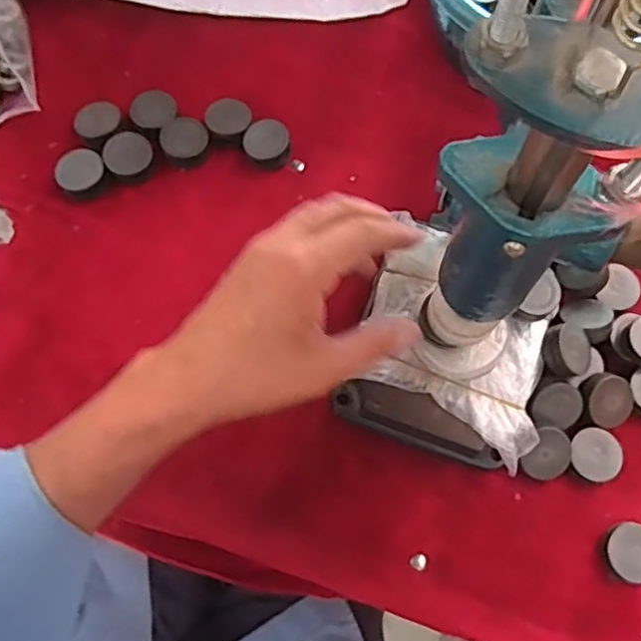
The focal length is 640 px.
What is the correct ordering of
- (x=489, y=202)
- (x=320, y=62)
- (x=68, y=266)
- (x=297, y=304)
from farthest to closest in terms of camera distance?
(x=320, y=62) > (x=68, y=266) > (x=297, y=304) > (x=489, y=202)

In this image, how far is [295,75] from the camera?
0.50 meters

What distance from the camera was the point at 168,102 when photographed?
1.555 ft

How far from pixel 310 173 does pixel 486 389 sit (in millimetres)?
205

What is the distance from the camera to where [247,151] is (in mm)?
462

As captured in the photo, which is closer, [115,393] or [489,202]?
[489,202]

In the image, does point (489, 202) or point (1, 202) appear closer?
point (489, 202)

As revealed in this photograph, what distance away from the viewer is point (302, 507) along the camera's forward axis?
15.75 inches

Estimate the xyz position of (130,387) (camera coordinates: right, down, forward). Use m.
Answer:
(-0.093, 0.033, 0.326)

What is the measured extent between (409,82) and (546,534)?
1.117ft

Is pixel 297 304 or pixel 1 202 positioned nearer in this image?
pixel 297 304

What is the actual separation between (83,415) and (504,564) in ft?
0.82

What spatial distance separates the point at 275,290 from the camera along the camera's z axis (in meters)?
0.31

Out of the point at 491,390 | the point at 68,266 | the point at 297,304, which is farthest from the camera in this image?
the point at 68,266

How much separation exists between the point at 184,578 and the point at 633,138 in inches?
17.71

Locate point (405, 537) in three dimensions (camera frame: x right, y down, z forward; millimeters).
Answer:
(52, 131, 389)

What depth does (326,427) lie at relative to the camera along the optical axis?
0.41 meters

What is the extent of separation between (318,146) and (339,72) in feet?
0.22

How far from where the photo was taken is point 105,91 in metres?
0.49

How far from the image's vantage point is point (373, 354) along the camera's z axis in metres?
0.34

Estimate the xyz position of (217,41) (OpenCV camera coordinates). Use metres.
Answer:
(-0.080, -0.220, 0.506)

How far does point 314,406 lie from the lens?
406 millimetres

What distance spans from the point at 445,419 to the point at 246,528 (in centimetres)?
14.0
